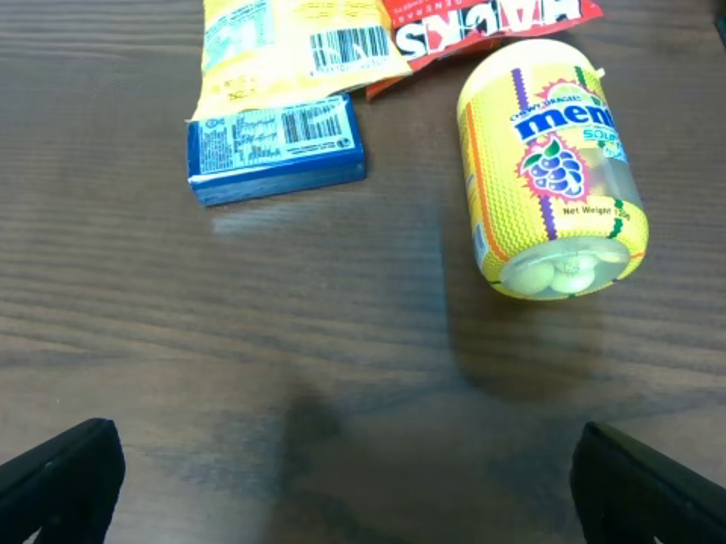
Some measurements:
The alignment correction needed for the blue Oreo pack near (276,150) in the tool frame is 2.9 cm left and 2.6 cm up.
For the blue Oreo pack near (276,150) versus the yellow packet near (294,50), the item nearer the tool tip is the blue Oreo pack.
